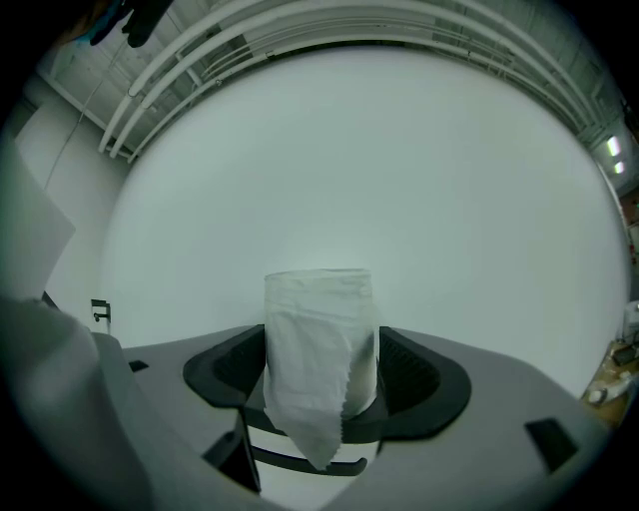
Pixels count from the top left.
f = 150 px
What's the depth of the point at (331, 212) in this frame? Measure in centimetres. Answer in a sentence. In camera coordinates, the point at (331, 212) has a depth of 18.7 cm.
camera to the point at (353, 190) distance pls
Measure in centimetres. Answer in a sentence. The range from the camera to the point at (353, 190) is 19.1 cm.
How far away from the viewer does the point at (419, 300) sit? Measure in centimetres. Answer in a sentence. The range from the camera to the point at (419, 300) is 15.1 cm.
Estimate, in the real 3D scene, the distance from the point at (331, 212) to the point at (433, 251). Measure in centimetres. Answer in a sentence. Taking depth into account, the point at (331, 212) and the point at (433, 251) are 13.7 cm apart.
